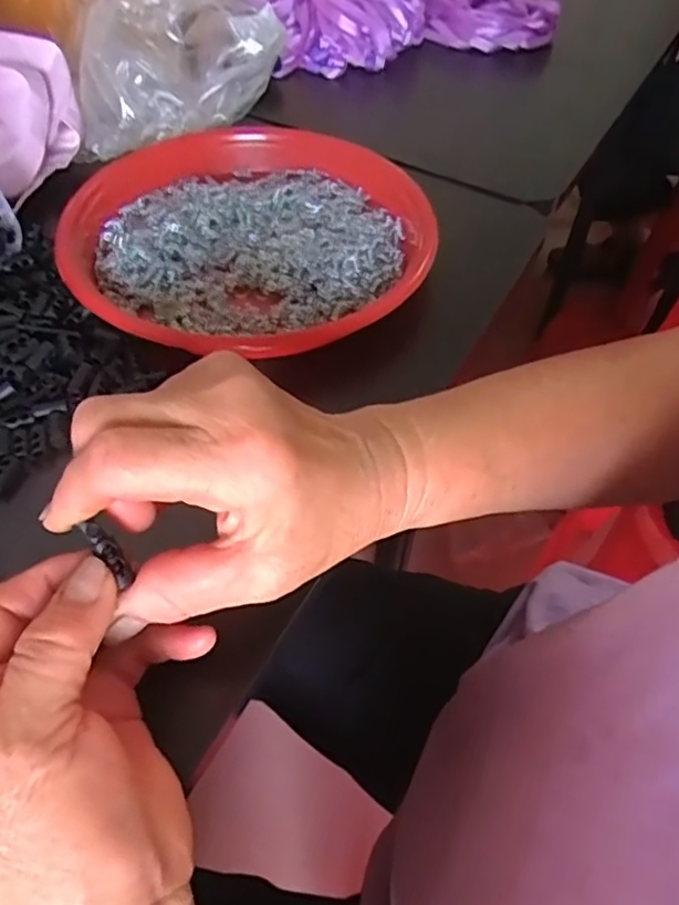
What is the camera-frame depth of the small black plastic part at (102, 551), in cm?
22.7
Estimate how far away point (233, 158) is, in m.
0.41
